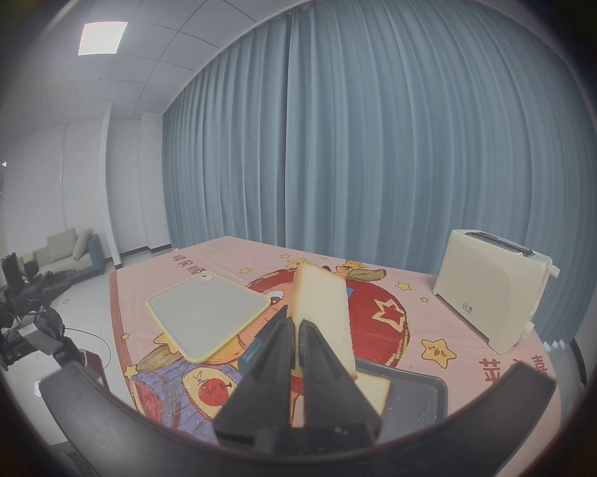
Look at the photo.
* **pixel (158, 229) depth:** 271.2 cm
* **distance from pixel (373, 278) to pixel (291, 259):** 26.9 cm
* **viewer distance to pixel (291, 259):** 54.6 cm
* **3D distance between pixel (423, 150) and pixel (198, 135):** 229.4 cm
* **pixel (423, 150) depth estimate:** 65.3 cm
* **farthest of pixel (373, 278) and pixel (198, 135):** pixel (198, 135)
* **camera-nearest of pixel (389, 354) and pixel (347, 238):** pixel (389, 354)
